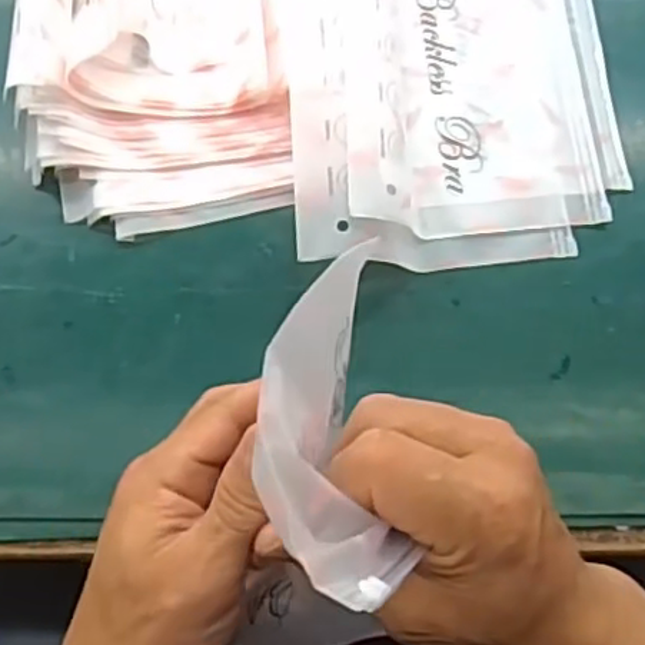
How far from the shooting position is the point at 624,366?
0.410 metres

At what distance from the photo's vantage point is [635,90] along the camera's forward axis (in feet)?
1.496

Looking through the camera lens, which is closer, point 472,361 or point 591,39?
point 472,361

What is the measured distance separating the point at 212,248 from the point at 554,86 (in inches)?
8.10

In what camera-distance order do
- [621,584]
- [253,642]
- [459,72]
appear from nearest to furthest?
[621,584] → [253,642] → [459,72]

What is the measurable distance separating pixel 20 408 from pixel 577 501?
26.9 cm

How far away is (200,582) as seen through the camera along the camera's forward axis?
0.927 feet

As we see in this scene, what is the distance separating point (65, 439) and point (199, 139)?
169 mm

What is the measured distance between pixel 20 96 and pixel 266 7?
134 mm

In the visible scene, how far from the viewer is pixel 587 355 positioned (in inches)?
16.27

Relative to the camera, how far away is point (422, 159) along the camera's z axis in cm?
44.5

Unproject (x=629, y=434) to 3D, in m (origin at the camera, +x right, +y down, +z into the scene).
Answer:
(0.147, 0.053, 0.400)

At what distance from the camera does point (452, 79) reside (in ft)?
1.507

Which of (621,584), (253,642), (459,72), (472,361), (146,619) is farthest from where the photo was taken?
(459,72)

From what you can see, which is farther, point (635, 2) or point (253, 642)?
point (635, 2)

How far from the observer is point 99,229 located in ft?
1.432

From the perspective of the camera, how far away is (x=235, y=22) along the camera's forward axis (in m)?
0.446

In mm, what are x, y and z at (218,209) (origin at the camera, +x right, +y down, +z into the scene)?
(-54, -59, 436)

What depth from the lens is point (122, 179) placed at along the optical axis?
0.436m

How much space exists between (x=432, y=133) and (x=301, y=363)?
220 mm

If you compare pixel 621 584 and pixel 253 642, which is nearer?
pixel 621 584

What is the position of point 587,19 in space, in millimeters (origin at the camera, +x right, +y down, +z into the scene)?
(148, -170, 464)

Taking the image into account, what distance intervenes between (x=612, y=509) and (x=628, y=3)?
284 mm
